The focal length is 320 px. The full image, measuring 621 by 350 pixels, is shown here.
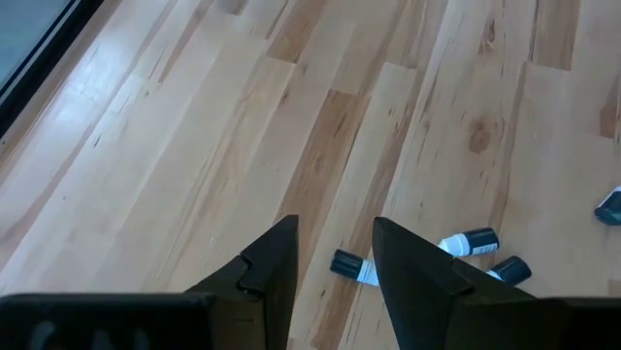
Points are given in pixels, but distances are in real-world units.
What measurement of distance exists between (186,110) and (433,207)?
0.266 metres

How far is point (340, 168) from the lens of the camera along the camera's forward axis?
0.298m

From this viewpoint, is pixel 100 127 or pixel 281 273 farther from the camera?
pixel 100 127

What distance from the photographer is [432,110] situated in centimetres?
31.0

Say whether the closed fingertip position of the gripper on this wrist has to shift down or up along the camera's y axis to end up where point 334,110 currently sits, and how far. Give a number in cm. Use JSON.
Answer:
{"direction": "up", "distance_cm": 8.7}

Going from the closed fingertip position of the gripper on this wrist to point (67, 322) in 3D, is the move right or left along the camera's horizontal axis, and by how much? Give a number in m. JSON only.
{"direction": "left", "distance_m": 0.037}

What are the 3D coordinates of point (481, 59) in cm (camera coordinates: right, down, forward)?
(17.6, -12.3, 32.5)

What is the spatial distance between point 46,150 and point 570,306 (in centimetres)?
43.1

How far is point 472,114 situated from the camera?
12.03 inches

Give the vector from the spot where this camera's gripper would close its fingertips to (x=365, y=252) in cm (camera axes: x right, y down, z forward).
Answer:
(3.5, 4.5, 16.1)

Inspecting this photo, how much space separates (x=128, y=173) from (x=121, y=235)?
0.062 meters

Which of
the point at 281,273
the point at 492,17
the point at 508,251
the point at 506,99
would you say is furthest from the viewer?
the point at 492,17

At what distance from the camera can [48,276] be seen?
285mm

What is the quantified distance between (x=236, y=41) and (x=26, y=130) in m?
0.249

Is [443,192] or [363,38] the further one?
[363,38]

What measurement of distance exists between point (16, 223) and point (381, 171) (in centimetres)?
35.8

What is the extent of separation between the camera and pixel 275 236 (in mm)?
86

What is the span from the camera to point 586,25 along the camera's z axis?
329 millimetres

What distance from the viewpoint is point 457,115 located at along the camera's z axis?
307 mm

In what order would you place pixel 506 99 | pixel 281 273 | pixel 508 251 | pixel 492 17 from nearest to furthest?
pixel 281 273 < pixel 508 251 < pixel 506 99 < pixel 492 17

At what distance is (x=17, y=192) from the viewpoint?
1.037ft

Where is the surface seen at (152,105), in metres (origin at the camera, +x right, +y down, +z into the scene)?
(-0.173, -0.078, 0.339)

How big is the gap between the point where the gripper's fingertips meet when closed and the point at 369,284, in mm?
171

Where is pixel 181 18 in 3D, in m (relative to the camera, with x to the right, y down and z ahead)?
(-0.158, -0.192, 0.378)

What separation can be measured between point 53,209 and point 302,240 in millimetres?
249

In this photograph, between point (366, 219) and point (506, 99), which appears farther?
point (506, 99)

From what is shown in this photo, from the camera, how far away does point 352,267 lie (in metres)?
0.262
